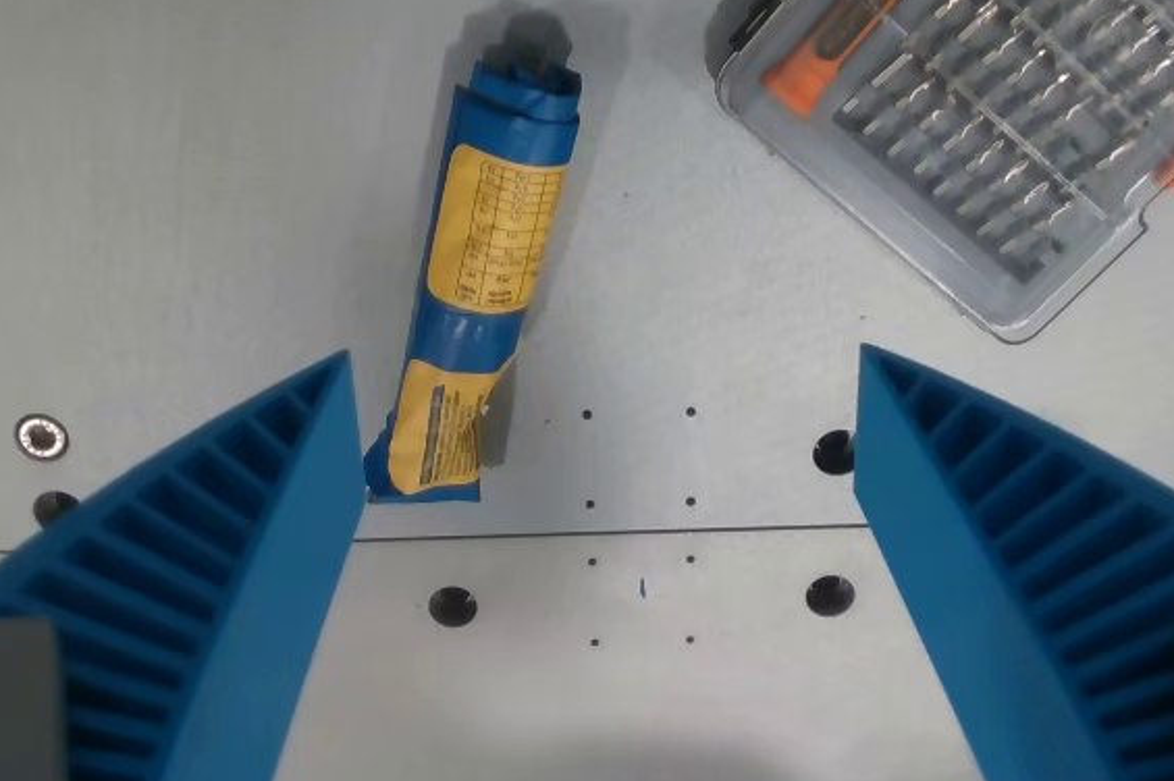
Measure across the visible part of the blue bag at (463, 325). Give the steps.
Physical span ≈ 14.9 cm
Edges: (421, 498), (533, 43)
Apparent span = √((533 − 421)² + (498 − 43)²) = 469 px
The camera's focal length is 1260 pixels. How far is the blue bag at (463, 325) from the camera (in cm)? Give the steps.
Distance from the camera = focal length × physical span / apparent span = 1260 × 14.9 / 469 = 40.0 cm
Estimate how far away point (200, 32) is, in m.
0.375
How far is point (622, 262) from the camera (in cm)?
41.0
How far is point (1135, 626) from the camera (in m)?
0.103
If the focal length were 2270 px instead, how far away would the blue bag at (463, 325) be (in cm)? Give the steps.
Distance from the camera = focal length × physical span / apparent span = 2270 × 14.9 / 469 = 72.1 cm
